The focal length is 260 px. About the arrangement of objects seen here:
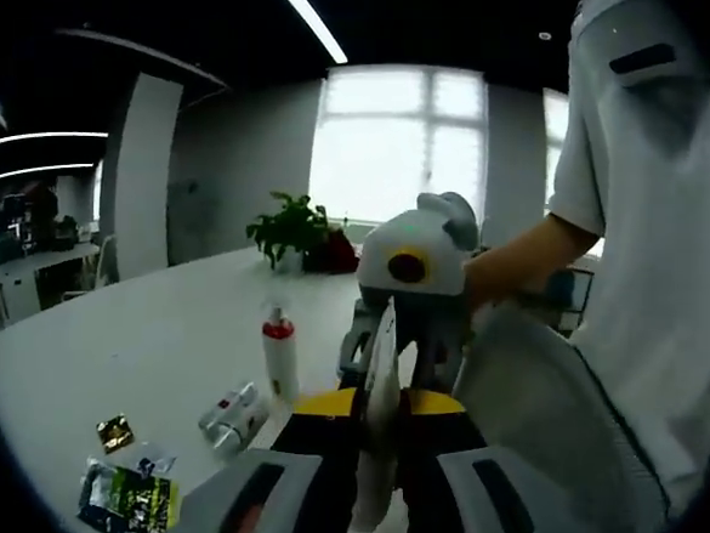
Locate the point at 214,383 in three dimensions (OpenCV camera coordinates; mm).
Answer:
(-249, 200, 368)

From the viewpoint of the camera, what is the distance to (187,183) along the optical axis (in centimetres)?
293.9

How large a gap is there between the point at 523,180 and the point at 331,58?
2.49 meters

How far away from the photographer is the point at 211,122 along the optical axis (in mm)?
2760

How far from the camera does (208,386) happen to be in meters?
0.35

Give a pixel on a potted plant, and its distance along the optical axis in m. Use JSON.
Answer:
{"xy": [294, 230], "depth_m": 1.044}

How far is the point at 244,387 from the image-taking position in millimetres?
338

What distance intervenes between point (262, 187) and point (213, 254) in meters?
1.13

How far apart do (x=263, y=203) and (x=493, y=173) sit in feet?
8.08

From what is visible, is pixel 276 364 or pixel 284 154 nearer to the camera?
pixel 276 364

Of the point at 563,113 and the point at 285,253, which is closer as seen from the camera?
the point at 285,253

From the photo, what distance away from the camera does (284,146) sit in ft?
8.51

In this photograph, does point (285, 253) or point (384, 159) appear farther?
point (384, 159)

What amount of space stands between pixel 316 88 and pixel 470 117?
1720 millimetres

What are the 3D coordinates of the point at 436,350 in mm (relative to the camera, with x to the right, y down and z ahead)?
(57, 59, 169)

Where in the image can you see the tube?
(376, 406)

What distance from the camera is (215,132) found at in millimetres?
2766

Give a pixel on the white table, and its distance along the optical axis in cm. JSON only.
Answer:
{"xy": [158, 333], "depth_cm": 48.1}

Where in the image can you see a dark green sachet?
[128,500]

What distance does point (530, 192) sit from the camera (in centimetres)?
205.7

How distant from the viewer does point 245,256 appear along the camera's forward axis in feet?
4.59

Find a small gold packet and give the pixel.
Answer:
(114, 432)
